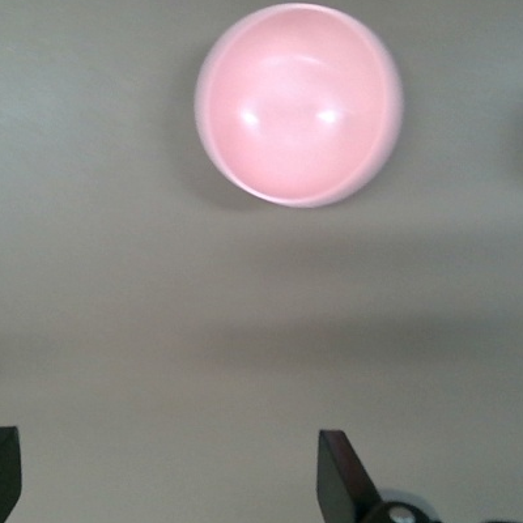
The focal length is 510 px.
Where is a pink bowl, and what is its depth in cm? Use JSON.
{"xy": [298, 94], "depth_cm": 38.9}
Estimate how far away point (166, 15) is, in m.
0.394
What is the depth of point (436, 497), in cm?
45.6
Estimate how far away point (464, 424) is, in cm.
44.2
